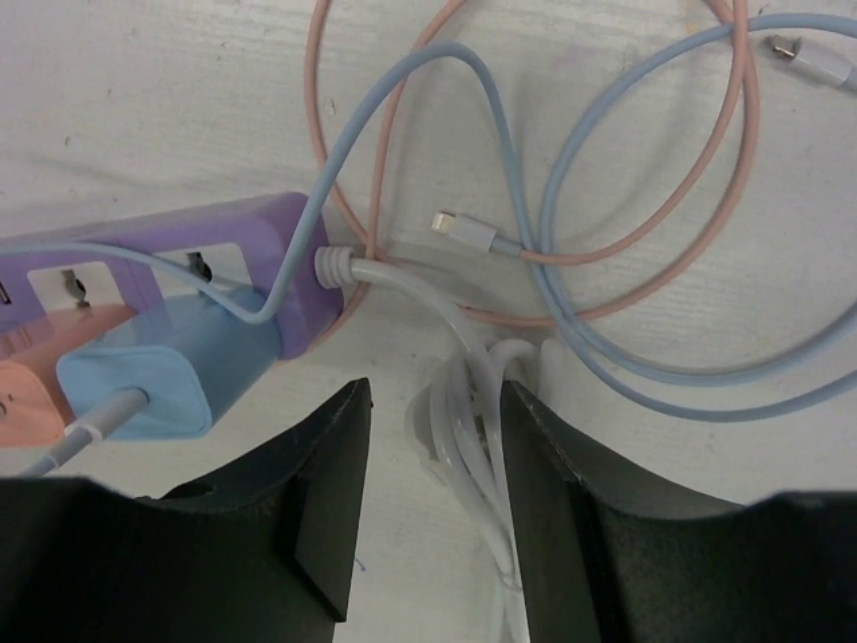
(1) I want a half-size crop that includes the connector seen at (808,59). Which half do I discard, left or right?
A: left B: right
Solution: A
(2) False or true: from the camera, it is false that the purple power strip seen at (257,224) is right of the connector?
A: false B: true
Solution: B
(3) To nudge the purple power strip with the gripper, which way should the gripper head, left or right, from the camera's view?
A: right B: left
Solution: B
